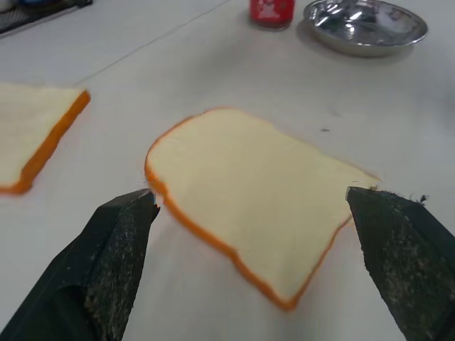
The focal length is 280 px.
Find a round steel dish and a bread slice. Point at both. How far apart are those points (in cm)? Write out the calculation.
Round steel dish: at (357, 28), depth ~ 35.9 cm
Bread slice: at (250, 187), depth ~ 18.0 cm
Offset in the image plane ~ 25.1 cm
Depth offset = 35.9 - 18.0 = 17.9 cm
Total distance = sqrt(offset in the image plane**2 + depth offset**2) = sqrt(25.1**2 + 17.9**2) = 30.8 cm
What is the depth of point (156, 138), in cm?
22.1
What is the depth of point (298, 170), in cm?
19.0
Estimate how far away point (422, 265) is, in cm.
6.4
